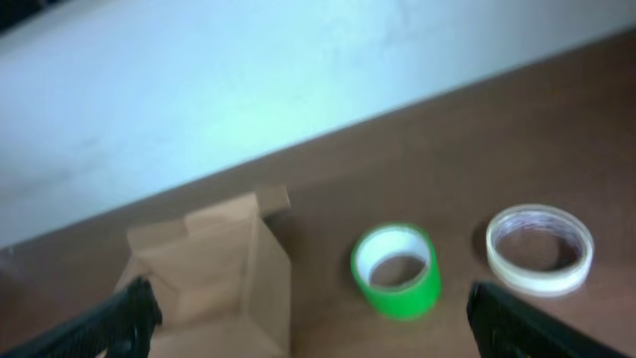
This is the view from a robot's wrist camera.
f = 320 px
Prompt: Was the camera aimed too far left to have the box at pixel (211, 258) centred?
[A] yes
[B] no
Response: B

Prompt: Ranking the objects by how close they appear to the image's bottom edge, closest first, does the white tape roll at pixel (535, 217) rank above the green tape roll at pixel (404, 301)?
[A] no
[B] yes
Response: A

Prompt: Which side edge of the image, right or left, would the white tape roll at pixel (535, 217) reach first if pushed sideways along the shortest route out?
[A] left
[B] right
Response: B

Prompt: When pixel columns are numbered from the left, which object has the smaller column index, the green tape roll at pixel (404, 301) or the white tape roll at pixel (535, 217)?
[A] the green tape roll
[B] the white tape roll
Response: A

